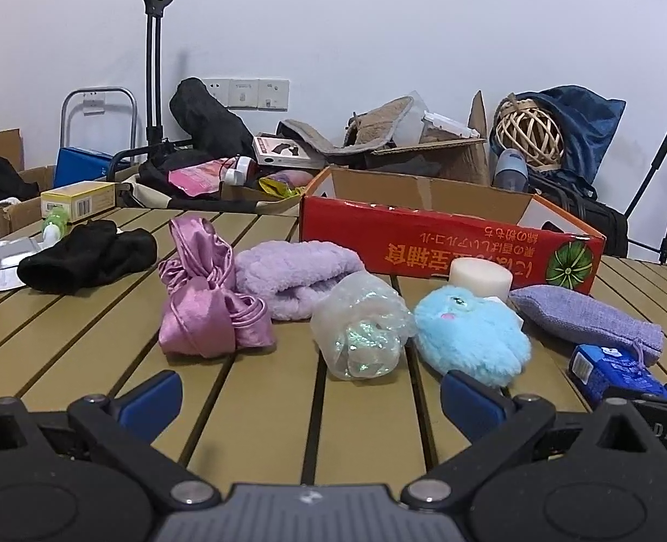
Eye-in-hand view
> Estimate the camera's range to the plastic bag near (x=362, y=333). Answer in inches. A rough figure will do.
roughly 9 in
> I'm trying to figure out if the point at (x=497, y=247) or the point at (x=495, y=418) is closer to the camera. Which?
the point at (x=495, y=418)
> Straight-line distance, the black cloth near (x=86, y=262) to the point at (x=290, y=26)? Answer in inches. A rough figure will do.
roughly 38 in
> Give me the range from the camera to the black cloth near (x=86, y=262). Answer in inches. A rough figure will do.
roughly 12 in
